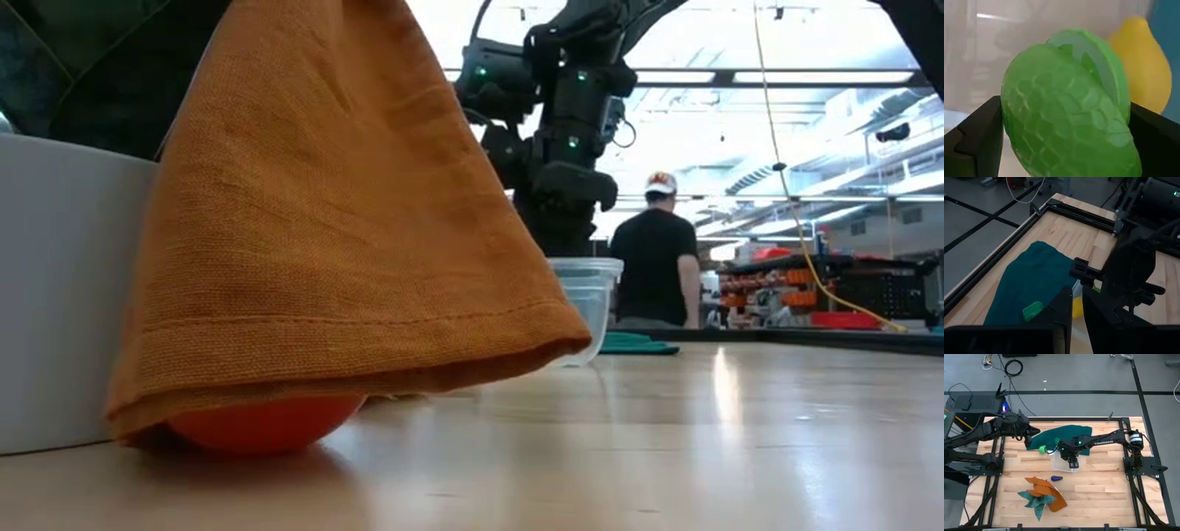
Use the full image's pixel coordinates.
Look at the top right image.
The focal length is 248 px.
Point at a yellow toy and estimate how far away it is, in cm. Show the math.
Pixel: (1143, 69)
Opposite edges: (1125, 20), (1161, 111)
Size in pixels = sqrt((1161 - 1125)**2 + (111 - 20)**2) = 98 px
True size ~ 4.9 cm
Distance = focal length * true size / size in pixels = 248 * 4.9 / 98 = 12.4 cm
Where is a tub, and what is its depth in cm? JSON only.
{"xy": [1024, 13], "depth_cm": 14.9}
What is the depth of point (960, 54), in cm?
15.1
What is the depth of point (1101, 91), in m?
0.085
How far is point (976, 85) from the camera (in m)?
0.153
